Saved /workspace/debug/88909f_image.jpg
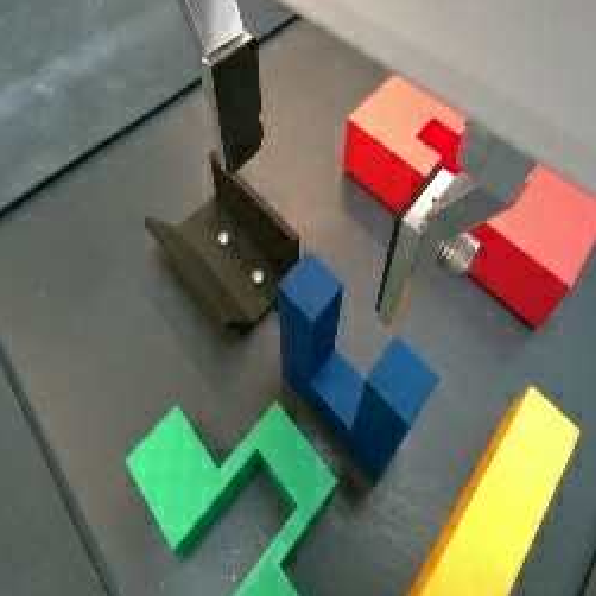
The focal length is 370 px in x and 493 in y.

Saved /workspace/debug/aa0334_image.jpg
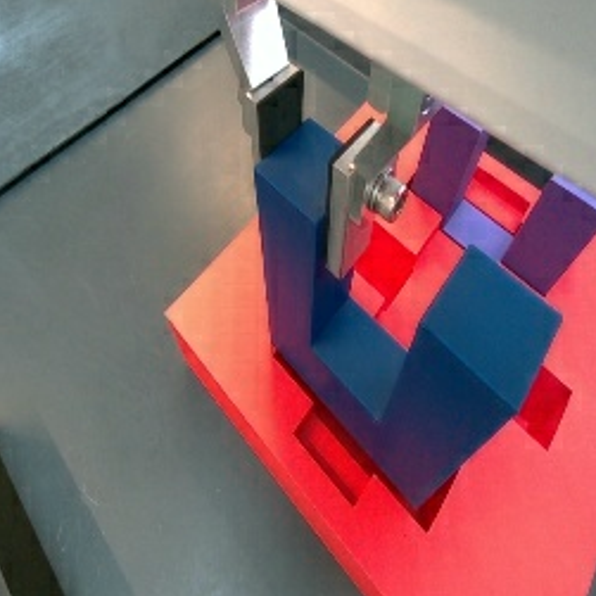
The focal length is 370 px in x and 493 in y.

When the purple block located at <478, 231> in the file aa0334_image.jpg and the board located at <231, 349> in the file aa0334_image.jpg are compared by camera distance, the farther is the purple block.
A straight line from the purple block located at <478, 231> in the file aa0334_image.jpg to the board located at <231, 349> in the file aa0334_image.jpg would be 18 centimeters long.
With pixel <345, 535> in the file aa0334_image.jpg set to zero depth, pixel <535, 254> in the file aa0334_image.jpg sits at 5 centimeters.
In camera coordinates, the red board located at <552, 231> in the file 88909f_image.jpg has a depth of 32 centimeters.
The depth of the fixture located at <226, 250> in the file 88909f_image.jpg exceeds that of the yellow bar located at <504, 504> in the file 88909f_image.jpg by 12 centimeters.
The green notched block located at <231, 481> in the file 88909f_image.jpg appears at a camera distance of 25 centimeters.
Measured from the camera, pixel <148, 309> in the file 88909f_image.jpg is 34 centimeters away.
